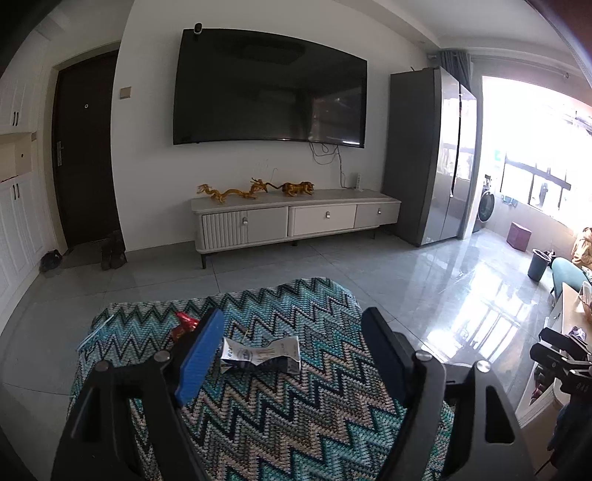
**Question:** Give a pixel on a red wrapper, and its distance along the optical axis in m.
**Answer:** (183, 325), 0.33 m

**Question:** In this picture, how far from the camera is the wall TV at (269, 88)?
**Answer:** Around 1.31 m

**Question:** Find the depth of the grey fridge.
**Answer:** Around 1.58 m

